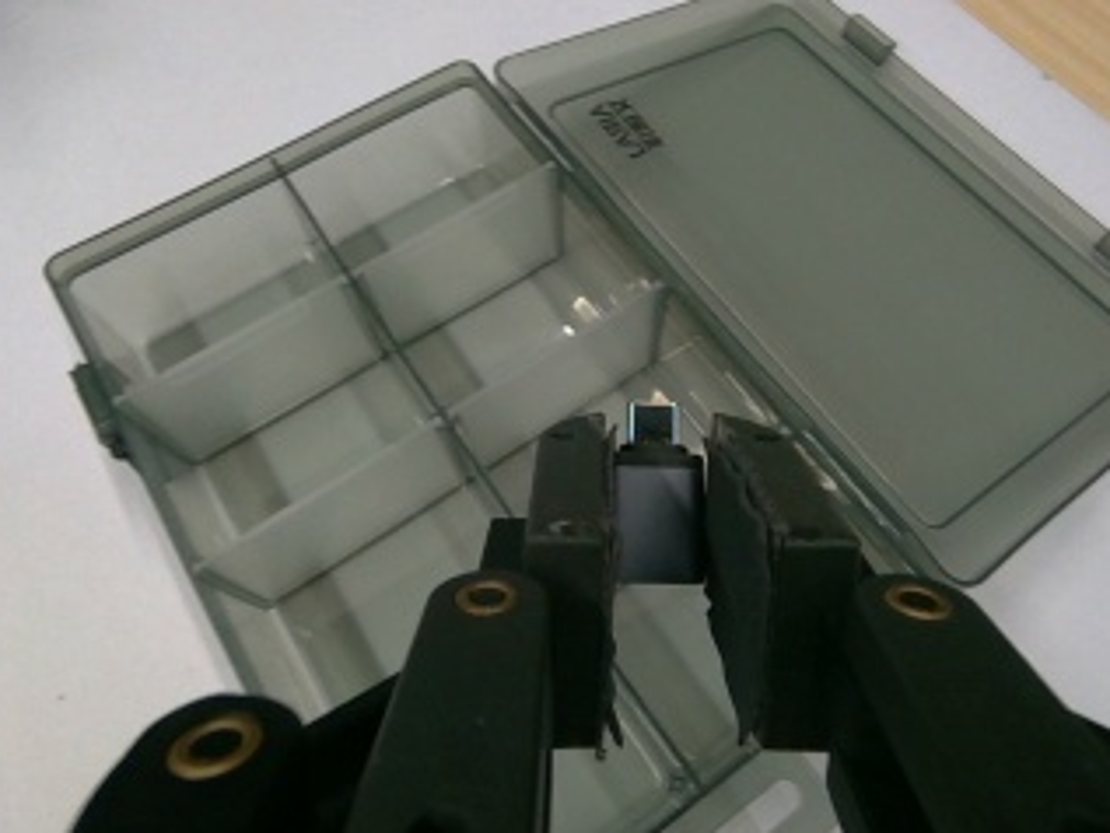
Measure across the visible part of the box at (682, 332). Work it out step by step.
Physical size: about 28.3 cm
Endpoints: (140, 474), (1096, 224)
Size in pixels = sqrt((1096 - 140)^2 + (474 - 224)^2) = 988 px
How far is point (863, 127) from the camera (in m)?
0.259
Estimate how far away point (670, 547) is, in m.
0.090
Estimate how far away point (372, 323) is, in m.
0.209
